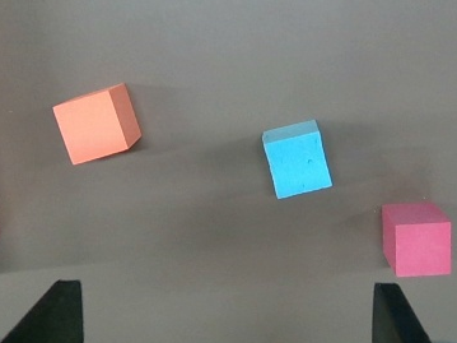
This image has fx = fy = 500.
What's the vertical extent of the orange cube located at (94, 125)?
It stands 61 mm high.
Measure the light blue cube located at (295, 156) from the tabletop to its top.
Its top is 62 mm up.
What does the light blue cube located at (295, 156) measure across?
Somewhere near 56 mm.
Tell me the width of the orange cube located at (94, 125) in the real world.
76 mm or so.
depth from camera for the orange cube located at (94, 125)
Looks like 488 mm.
